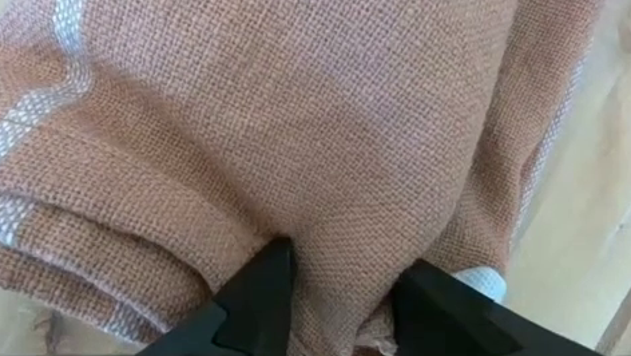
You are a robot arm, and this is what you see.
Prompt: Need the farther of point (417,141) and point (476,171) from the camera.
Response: point (476,171)

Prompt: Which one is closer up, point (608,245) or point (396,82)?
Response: point (396,82)

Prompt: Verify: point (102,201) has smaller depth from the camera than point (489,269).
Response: yes

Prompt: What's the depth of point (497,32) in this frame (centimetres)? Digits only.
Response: 9.5

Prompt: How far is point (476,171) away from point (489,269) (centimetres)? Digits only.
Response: 2.6

